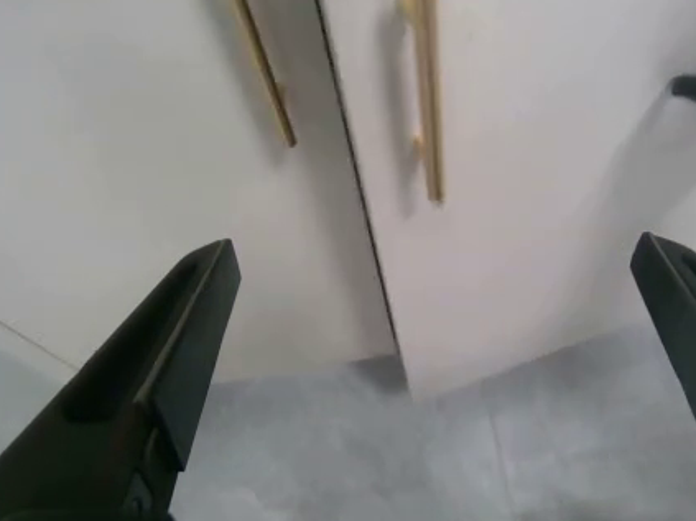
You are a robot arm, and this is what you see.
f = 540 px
How far off is the surface at (634, 418) from whoever took this picture? Report lengths in centimeters. Roughly is fine. Leave out the unit.
74
So how far away from us is the surface at (162, 257) in this picture? Report lengths in centimeters. Roughly is fine. Leave out the unit.
50
How far into the scene is the surface at (561, 280), counting from the camera? Report lengths in centimeters. Roughly is fine. Leave out the unit.
59
What's the length of the vector from the surface at (334, 36) to the surface at (575, 336)? Report lengths in centimeters. Roughly is fine. Leave out the unit.
58
I want to know how far the surface at (575, 336) is from the camera. Report lengths in centimeters. Roughly is fine. Leave out the unit.
73
